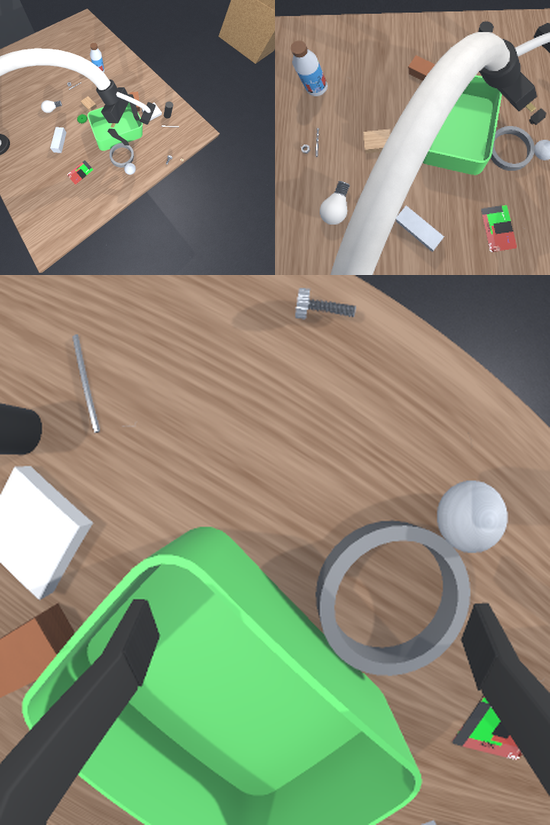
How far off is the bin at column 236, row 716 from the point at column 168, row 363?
around 235 mm

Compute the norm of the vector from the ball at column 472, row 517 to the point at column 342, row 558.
around 75 mm

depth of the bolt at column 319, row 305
around 197 mm

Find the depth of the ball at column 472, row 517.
around 190 mm

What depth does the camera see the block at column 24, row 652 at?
around 218 mm

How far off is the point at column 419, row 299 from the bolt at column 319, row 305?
around 1117 mm

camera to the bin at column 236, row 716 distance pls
around 255 mm

